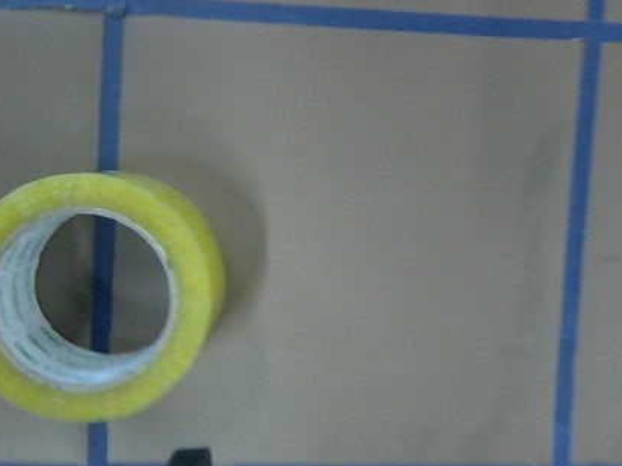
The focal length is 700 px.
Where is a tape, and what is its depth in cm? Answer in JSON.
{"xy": [50, 377], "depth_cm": 31.4}
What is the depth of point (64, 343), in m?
0.350
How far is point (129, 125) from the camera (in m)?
0.351
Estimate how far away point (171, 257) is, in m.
0.309
